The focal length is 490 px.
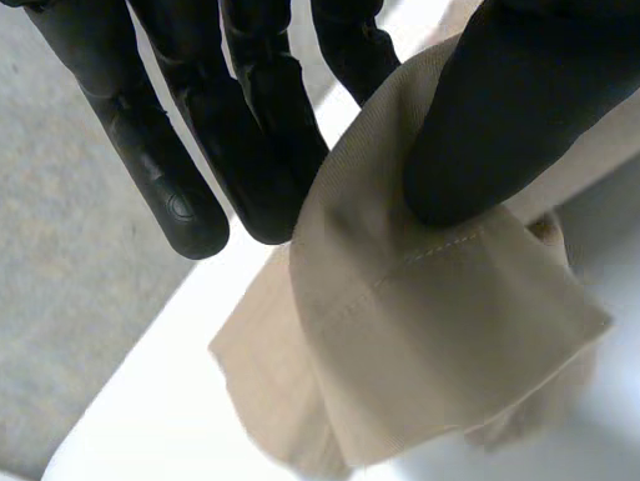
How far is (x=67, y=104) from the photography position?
606 millimetres

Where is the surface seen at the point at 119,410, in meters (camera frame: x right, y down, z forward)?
(-0.240, 0.203, 0.582)

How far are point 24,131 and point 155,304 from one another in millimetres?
274

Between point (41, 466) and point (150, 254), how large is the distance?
1.062ft

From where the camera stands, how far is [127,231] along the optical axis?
66.4cm

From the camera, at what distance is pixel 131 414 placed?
1.793 feet

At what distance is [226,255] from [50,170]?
9.45 inches

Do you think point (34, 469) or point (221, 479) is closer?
point (221, 479)

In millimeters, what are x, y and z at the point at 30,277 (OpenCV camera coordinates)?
(-368, 48, 622)

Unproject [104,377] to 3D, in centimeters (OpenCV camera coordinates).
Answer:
(-30.2, 19.3, 68.3)

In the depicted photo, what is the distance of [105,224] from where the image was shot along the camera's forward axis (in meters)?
0.649

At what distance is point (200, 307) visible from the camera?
0.605 metres

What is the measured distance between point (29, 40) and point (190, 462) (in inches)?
20.06

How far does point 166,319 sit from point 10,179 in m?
0.255

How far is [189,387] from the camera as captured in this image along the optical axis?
1.599 ft

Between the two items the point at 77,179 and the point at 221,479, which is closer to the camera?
the point at 221,479

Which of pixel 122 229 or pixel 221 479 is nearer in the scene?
pixel 221 479

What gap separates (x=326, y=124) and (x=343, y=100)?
0.149ft

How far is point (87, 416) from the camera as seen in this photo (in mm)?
646

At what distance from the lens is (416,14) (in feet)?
2.301

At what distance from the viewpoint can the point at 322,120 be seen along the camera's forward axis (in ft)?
2.348
